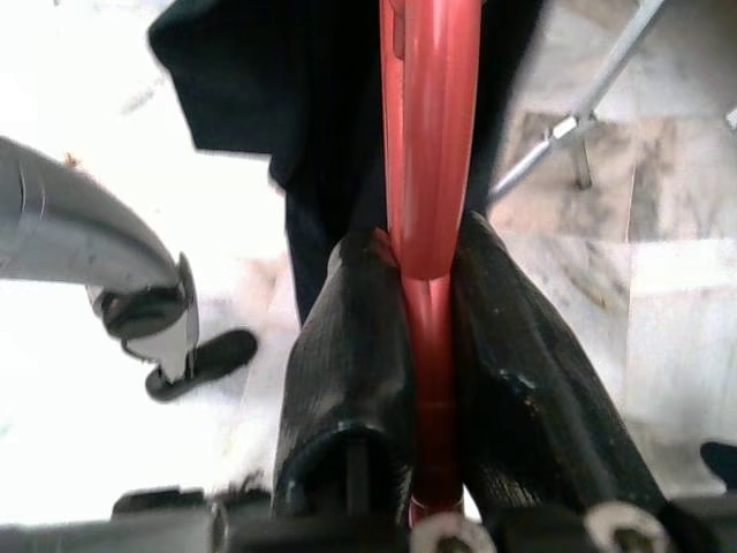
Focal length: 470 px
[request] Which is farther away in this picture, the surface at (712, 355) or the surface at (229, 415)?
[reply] The surface at (712, 355)
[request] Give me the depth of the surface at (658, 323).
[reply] Around 0.899 metres
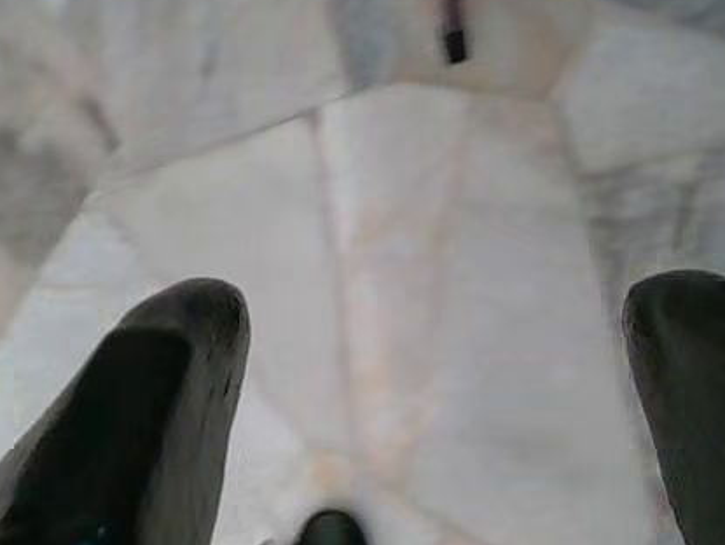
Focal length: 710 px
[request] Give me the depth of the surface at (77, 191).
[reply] Around 0.718 metres
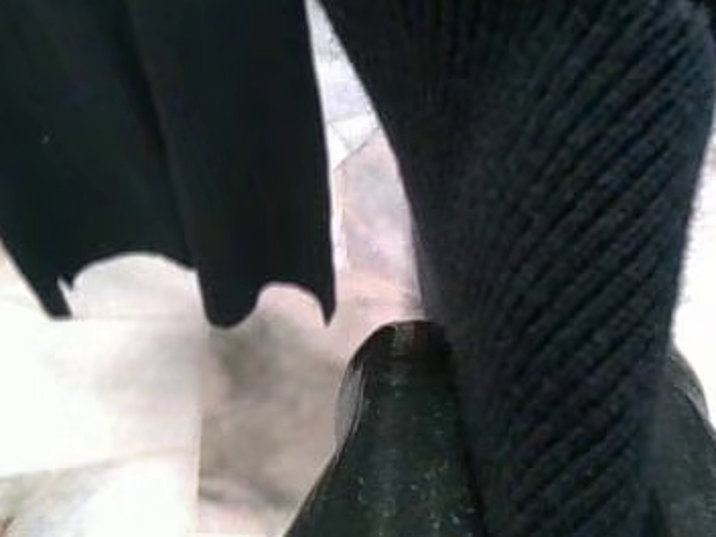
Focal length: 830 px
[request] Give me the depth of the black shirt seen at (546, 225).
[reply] Around 0.055 metres
